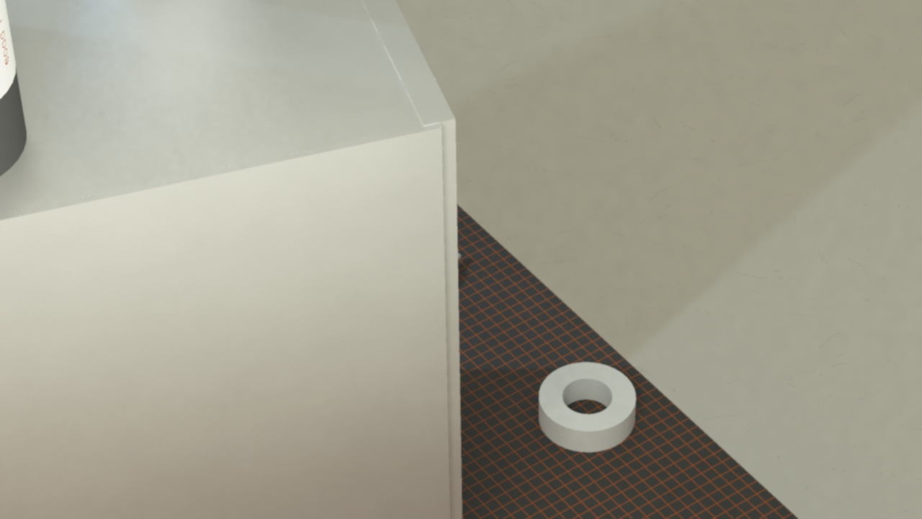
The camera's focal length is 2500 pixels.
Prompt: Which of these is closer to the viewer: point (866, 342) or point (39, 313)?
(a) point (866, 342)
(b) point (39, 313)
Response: b

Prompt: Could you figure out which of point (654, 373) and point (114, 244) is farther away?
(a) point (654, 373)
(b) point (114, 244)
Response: a

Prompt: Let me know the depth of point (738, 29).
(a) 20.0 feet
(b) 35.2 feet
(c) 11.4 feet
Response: c

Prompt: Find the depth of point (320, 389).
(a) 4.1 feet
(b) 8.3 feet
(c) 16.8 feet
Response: a

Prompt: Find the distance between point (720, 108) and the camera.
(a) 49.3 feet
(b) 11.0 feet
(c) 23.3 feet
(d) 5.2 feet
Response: b

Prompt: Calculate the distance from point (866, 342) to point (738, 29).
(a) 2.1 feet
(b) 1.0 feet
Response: a

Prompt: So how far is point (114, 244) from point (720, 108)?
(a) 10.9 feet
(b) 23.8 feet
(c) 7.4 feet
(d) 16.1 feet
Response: c

